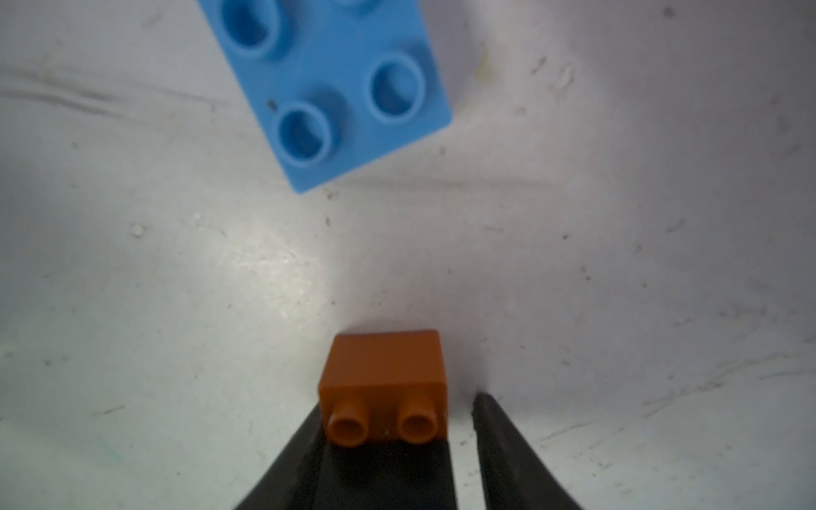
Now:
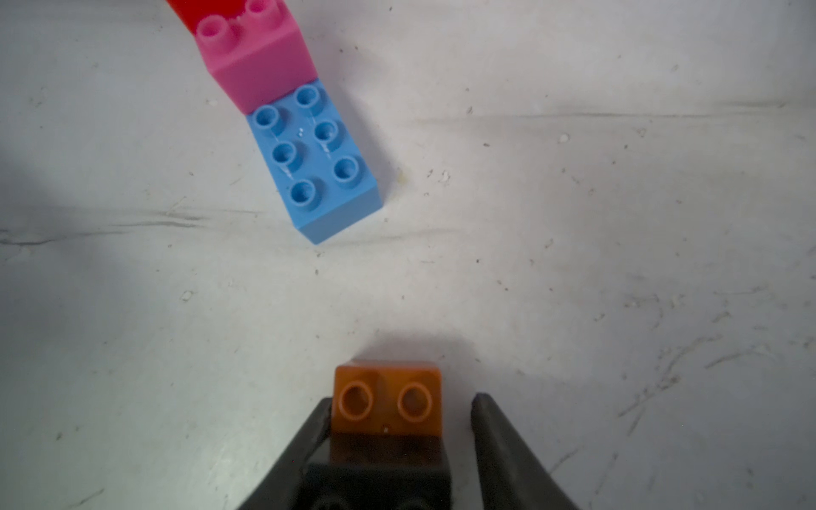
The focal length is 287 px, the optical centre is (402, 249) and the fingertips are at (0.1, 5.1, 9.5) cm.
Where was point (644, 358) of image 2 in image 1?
[703, 364]
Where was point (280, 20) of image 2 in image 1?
out of view
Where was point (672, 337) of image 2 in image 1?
[747, 349]
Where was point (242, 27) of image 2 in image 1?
out of view
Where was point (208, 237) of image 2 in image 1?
[137, 138]
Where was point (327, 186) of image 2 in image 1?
[353, 116]
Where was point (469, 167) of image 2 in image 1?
[611, 66]
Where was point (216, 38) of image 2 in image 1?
out of view
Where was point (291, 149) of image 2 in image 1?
[268, 4]
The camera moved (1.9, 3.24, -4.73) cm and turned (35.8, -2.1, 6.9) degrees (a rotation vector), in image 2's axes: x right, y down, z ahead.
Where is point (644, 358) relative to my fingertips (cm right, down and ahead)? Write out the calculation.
In image 1: (703, 364)
Lens distortion: small
Without the rotation = (703, 364) rotated by (-35.8, 2.1, -6.9) degrees = (974, 633)
Parallax in x = 974 − 644 = 330 px
Pixels from centre = 974 − 402 = 572 px
Depth = (focal length × move right − pixels from centre × move ahead) / parallax = (287 × 1.9 − 572 × (-4.73)) / 330 = (545.3 − (-2705.56)) / 330 = 3250.86 / 330 = 9.9 cm
Right of the camera ≈ 8.3 cm
Down from the camera ≈ 3.5 cm
Offset = (right, down, depth) − fingertips = (8.3, 3.5, 9.9) − (0.1, 5.1, 9.5) = (8.2, -1.6, 0.4) cm
Between the fingers? no
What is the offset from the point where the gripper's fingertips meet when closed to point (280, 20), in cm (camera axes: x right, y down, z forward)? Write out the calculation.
In image 1: out of view, so can't triangulate
Depth ≈ 9.0 cm
Right of the camera ≈ -3.9 cm
Down from the camera ≈ -6.7 cm
Offset = (right, down, depth) − fingertips = (-3.9, -6.7, 9.0) − (0.1, 5.1, 9.5) = (-4.0, -11.8, -0.5) cm
Between the fingers? no
